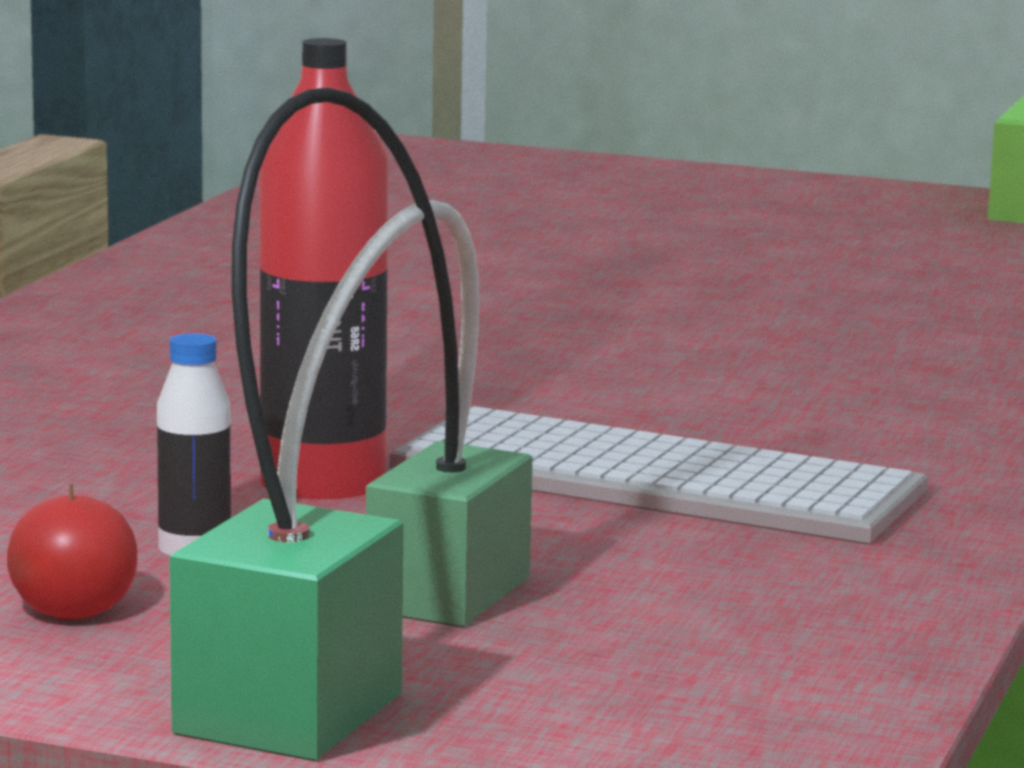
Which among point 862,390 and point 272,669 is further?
point 862,390

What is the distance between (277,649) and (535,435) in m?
0.58

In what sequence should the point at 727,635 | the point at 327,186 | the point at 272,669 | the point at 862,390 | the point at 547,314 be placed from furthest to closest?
the point at 547,314, the point at 862,390, the point at 327,186, the point at 727,635, the point at 272,669

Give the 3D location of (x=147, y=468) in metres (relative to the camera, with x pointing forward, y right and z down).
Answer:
(2.195, -0.259, 0.060)

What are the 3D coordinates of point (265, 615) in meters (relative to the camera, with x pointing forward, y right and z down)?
(1.682, -0.134, 0.126)

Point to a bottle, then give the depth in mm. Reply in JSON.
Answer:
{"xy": [192, 445], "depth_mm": 1992}

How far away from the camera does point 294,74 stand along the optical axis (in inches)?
225.96

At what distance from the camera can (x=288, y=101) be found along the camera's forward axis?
68.19 inches

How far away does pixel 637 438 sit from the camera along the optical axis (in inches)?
87.93

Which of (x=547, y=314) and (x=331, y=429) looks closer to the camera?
(x=331, y=429)

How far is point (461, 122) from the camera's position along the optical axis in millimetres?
3691

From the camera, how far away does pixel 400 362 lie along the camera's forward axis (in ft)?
8.12

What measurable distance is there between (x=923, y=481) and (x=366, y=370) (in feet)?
1.30

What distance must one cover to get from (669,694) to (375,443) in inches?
16.41

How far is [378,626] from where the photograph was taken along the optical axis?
1746mm

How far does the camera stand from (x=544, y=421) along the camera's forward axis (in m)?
2.27

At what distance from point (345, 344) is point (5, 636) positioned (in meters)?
0.35

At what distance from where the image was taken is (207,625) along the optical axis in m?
1.70
